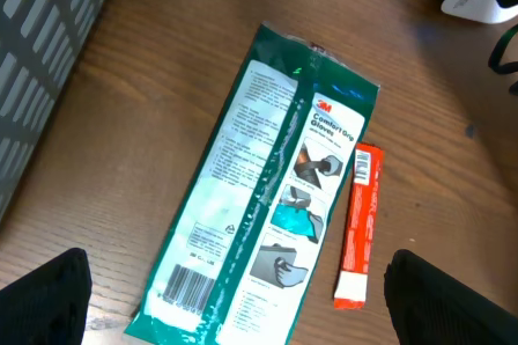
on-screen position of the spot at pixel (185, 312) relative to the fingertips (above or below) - Below.
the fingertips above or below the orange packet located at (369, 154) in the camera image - Below.
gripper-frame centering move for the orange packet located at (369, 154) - Right: 13.4 cm, down: 10.8 cm.
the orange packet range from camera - 37.3 cm.
